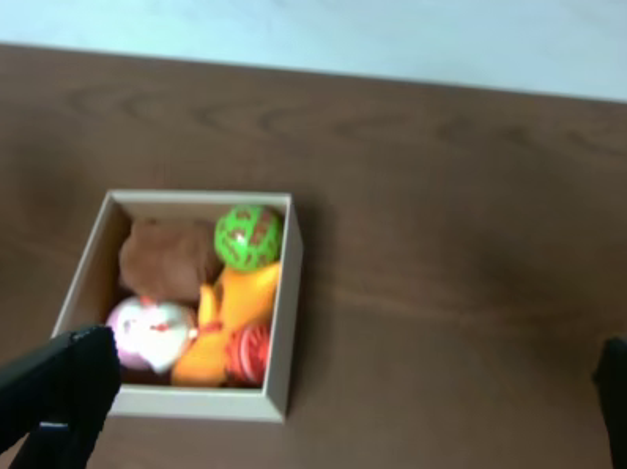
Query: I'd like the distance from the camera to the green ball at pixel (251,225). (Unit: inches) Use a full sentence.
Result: Measured from the camera, the green ball at pixel (251,225) is 18.6 inches away.
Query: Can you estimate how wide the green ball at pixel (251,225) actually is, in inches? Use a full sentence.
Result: To fit around the green ball at pixel (251,225), the fingers should spread 2.3 inches.
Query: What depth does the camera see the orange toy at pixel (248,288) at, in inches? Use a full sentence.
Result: The z-distance from the camera to the orange toy at pixel (248,288) is 18.8 inches.
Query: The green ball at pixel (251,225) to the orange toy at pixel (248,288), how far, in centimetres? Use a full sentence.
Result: The direct distance between the green ball at pixel (251,225) and the orange toy at pixel (248,288) works out to 6.0 centimetres.
